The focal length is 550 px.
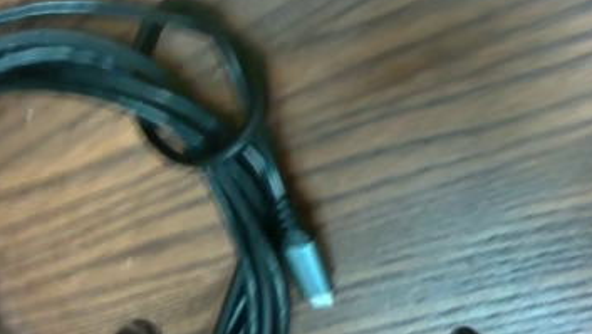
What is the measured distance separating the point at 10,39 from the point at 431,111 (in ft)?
0.39

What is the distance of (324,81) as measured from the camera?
149 mm

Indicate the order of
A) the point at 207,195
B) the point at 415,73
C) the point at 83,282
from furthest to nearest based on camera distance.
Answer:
the point at 83,282
the point at 207,195
the point at 415,73

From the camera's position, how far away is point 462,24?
0.451ft

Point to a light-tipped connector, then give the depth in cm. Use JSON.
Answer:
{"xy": [309, 272], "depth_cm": 16.0}

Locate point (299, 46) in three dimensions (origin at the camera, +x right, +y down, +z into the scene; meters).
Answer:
(0.001, -0.033, 0.147)

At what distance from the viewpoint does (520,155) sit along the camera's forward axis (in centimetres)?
14.5

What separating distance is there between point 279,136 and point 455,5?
0.06 meters

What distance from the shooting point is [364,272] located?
0.542 feet

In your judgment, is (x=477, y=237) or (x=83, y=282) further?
(x=83, y=282)

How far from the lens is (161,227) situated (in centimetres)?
17.4

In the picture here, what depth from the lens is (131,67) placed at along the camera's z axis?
152 millimetres

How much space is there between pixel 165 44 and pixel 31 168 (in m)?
0.06

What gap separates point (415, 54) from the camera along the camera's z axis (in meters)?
0.14

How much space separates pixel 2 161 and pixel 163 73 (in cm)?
6.7

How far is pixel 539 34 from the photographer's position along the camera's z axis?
13.4cm

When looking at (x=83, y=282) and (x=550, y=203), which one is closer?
(x=550, y=203)

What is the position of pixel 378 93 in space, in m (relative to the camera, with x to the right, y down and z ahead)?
(0.022, -0.020, 0.147)
